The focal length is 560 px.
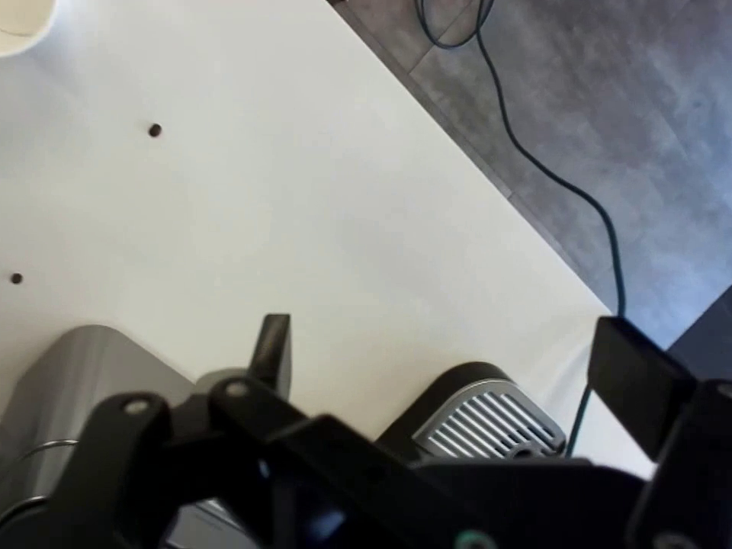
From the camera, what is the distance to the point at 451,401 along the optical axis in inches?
23.58

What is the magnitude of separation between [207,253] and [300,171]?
110mm

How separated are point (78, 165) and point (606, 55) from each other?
1474mm

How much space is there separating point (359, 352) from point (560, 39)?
122.0cm

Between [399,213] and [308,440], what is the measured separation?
0.456 m

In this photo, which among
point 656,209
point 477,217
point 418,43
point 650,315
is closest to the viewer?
point 477,217

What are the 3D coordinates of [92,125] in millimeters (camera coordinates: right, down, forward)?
(-213, -116, 424)

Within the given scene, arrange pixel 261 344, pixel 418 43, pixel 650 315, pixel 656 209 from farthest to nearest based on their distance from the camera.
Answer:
1. pixel 650 315
2. pixel 656 209
3. pixel 418 43
4. pixel 261 344

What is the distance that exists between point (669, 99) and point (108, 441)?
1.857 m

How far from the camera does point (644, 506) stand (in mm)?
78

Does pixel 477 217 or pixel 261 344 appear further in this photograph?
pixel 477 217

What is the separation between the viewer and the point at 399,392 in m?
0.617

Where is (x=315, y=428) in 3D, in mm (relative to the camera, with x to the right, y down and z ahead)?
(-9, 26, 94)

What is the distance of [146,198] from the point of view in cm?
45.7

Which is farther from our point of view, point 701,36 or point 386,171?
point 701,36

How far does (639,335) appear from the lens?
0.146 metres

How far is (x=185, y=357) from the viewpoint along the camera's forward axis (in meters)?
0.521

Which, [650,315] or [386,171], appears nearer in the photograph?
[386,171]

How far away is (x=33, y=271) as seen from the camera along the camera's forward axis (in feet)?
1.472

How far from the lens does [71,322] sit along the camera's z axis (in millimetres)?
473

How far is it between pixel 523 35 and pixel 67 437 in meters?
1.414

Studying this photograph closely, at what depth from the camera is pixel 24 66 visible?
0.396 metres

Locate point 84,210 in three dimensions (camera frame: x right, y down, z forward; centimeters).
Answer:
(-23.0, -5.3, 44.4)
